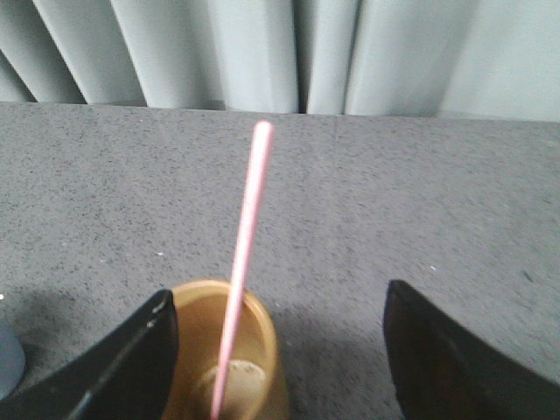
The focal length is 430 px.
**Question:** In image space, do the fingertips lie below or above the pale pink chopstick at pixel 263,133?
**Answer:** Below

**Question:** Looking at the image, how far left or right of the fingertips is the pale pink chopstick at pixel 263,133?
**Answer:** 10 millimetres to the left

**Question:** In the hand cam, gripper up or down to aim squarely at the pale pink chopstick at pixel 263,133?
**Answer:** Up

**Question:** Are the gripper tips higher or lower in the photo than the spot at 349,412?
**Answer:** Higher

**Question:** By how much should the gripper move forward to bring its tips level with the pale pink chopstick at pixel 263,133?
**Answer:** Approximately 96 millimetres

